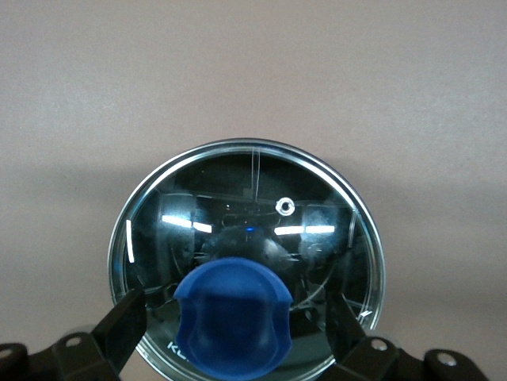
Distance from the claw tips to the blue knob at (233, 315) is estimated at 0.016 m.
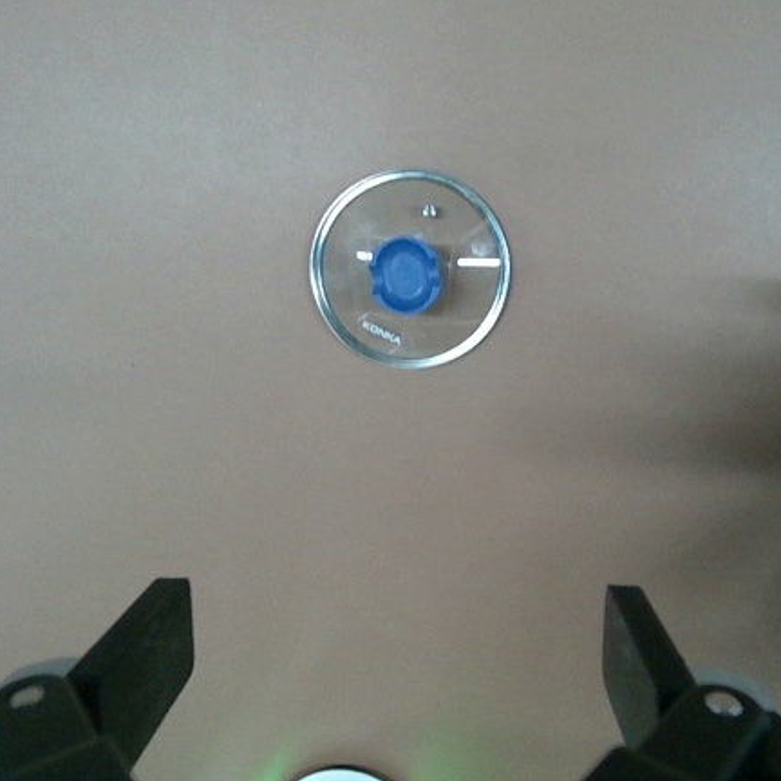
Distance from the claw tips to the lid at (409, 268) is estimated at 0.417 m.
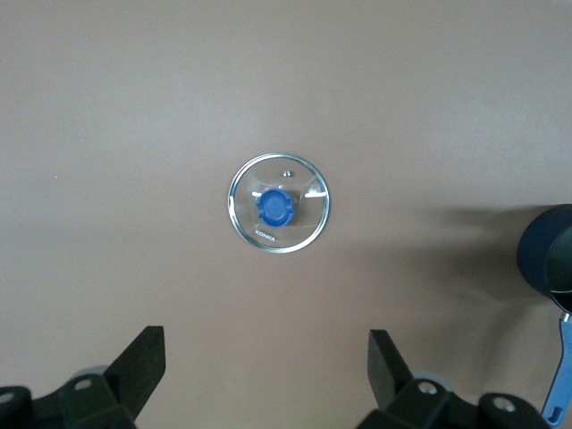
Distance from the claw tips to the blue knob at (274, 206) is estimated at 0.390 m.
